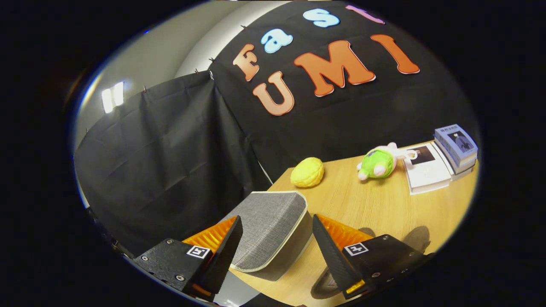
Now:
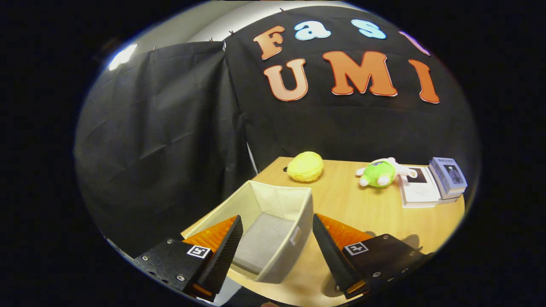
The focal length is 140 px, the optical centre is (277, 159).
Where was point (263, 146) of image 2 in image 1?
[273, 162]
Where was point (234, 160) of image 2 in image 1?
[249, 179]
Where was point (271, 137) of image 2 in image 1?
[278, 151]
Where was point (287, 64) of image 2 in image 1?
[269, 80]
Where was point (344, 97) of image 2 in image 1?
[328, 96]
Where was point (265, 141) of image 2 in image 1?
[273, 157]
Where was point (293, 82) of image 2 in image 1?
[279, 95]
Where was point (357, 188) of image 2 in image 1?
[359, 183]
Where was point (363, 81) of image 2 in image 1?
[338, 75]
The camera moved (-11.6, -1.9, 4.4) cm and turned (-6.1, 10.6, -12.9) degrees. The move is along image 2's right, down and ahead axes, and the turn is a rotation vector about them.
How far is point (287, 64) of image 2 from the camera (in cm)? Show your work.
In image 1: (269, 80)
Lens distortion: too large to triangulate
Depth ≈ 68.5 cm
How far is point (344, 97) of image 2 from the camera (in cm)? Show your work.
In image 1: (328, 96)
Lens distortion: too large to triangulate
Depth ≈ 61.3 cm
